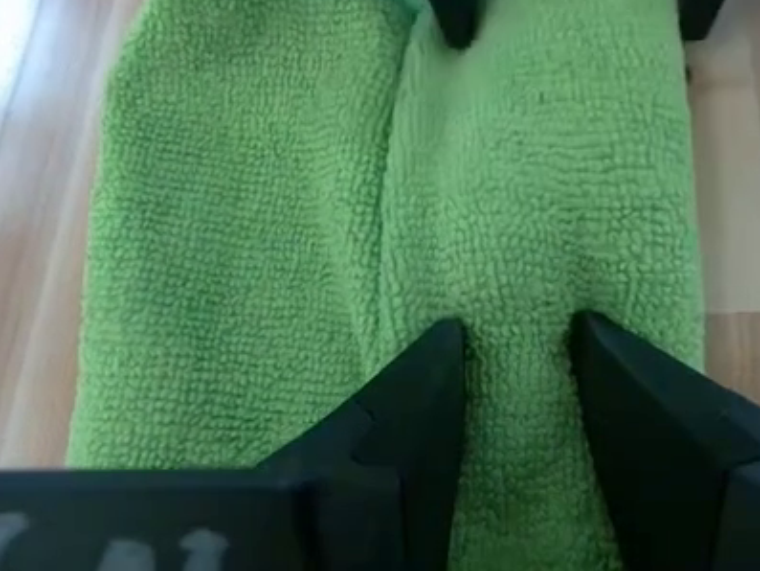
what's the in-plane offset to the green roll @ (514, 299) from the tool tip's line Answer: left 0 cm; up 1 cm
